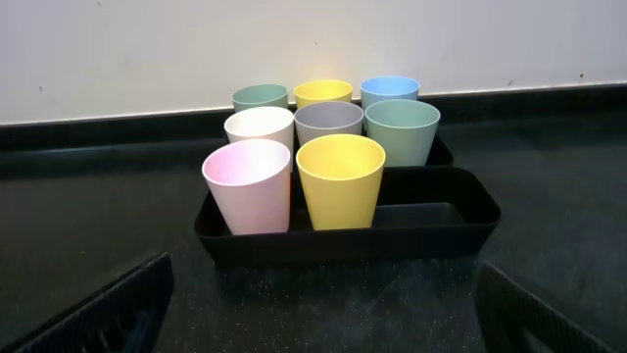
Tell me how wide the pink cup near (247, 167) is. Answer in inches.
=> 2.6 inches
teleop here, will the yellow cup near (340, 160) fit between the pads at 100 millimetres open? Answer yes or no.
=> Yes
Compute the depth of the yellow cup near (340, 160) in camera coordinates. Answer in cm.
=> 29.9 centimetres
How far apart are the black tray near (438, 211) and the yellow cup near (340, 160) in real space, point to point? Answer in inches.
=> 4.8 inches
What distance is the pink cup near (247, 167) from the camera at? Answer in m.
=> 0.306 metres
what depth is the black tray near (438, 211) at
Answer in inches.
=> 13.0 inches
